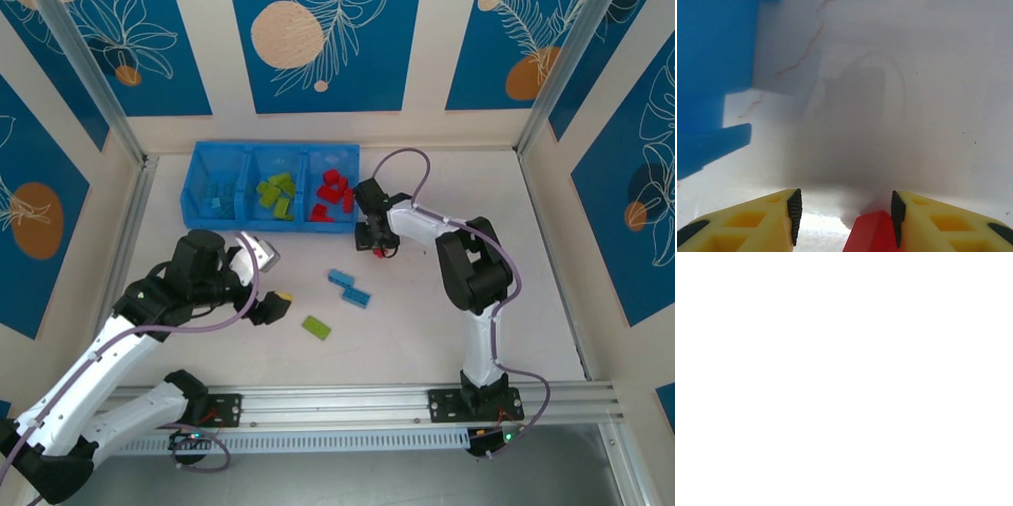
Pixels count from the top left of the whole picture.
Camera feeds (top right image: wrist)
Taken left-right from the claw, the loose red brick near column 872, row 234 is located 1cm to the right.
